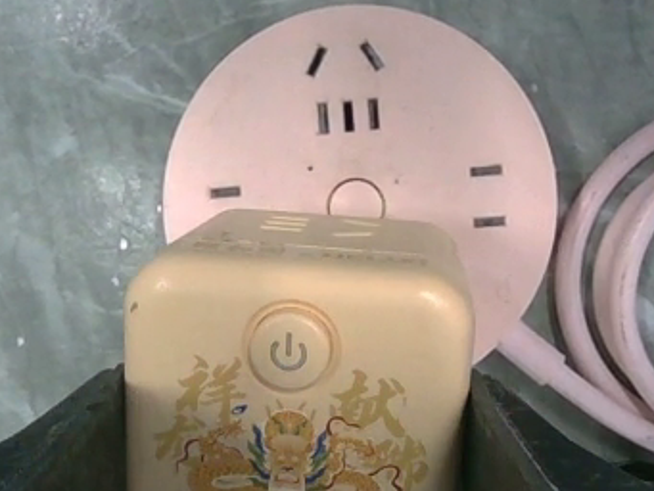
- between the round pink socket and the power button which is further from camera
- the round pink socket
